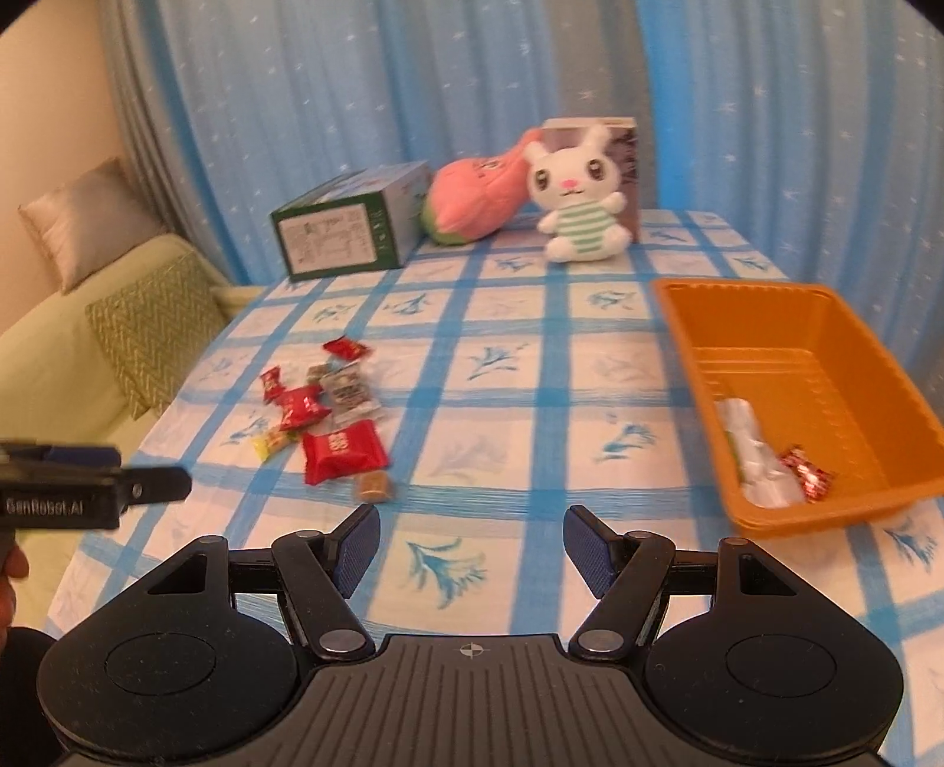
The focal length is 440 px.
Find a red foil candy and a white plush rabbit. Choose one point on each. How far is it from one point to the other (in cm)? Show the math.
Red foil candy: at (348, 451), depth: about 33.5 cm
White plush rabbit: at (575, 182), depth: about 50.1 cm
Difference across the image: about 39.4 cm
Depth difference = 50.1 - 33.5 = 16.6 cm
Straight-line distance = sqrt(difference across the image^2 + depth difference^2) = sqrt(39.4^2 + 16.6^2) = 42.8 cm
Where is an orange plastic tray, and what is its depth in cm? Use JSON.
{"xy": [824, 387], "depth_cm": 32.4}
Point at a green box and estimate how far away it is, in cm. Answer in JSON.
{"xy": [359, 222], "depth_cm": 59.5}
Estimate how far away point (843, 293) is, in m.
0.63
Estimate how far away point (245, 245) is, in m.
1.26
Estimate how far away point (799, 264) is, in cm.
66.0
